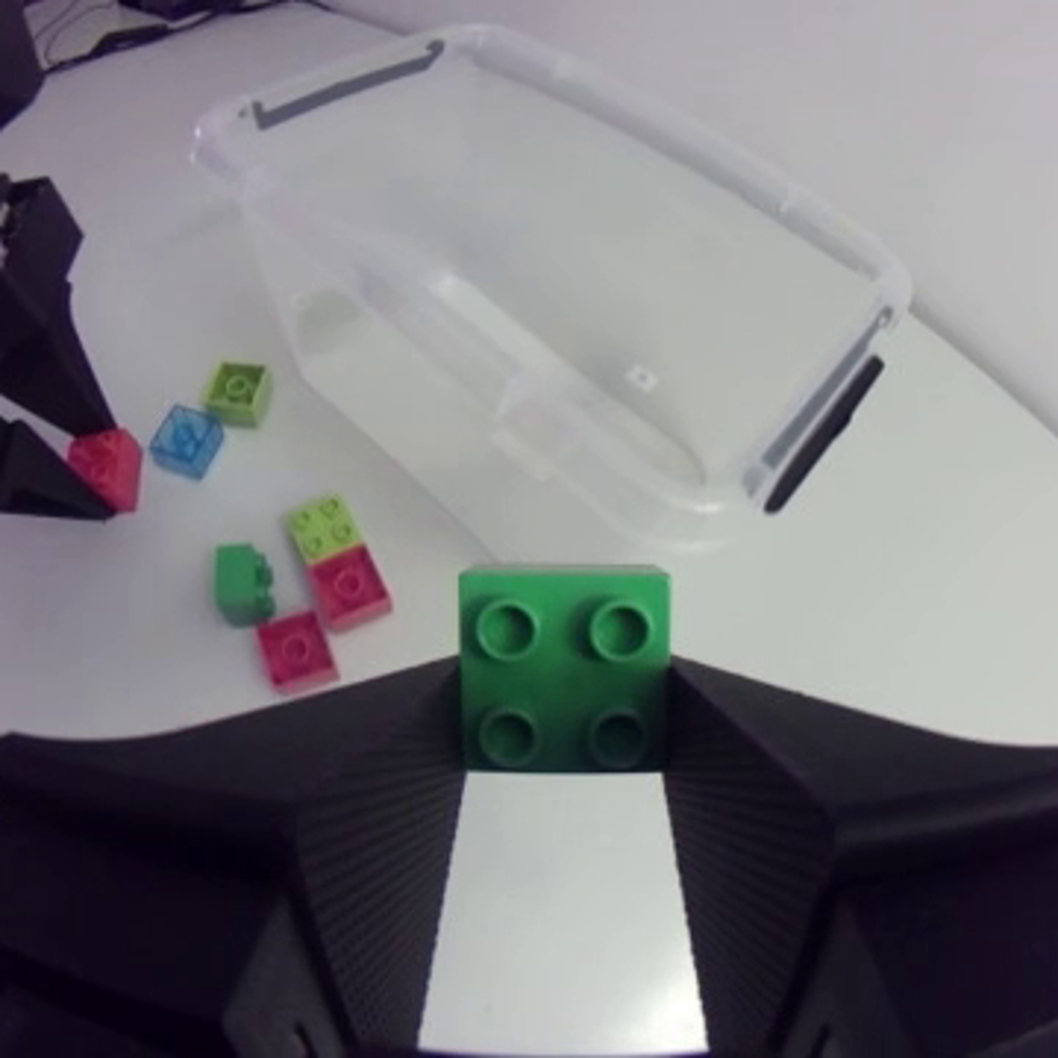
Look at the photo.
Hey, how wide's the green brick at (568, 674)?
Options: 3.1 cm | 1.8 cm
3.1 cm
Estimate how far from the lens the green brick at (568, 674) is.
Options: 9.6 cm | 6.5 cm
9.6 cm
